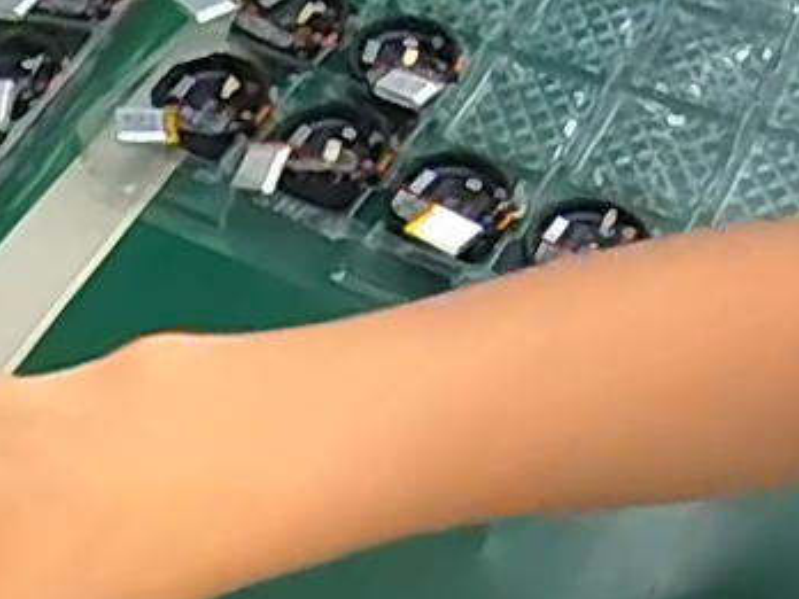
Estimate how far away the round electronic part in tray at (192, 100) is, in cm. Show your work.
Endpoints: (117, 113), (270, 112)
Real size ≈ 6.4 cm
Size in the image = √((270 − 117)² + (113 − 112)²) = 153 px
Focal length ≈ 1300 px
Depth = focal length × real size / size in the image = 1300 × 6.4 / 153 = 54.4 cm
